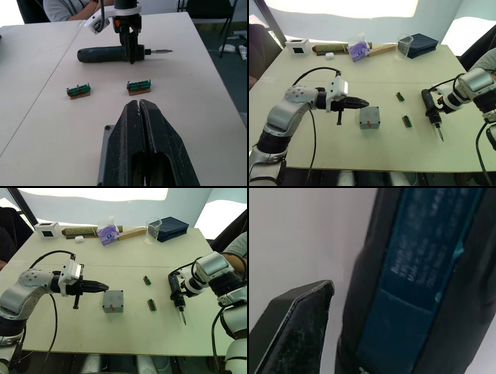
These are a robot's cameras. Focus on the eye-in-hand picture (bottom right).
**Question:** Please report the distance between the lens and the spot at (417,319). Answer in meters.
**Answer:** Roughly 0.076 meters from the viewpoint.

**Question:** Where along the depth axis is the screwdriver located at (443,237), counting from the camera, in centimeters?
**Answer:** It's about 6.6 centimeters away.

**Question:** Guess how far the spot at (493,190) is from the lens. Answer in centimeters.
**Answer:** 6.4 centimeters.

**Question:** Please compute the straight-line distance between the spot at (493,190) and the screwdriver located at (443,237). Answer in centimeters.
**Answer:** About 1.5 centimeters.

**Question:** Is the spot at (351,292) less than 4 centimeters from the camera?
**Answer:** no

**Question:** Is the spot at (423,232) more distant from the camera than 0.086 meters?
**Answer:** no

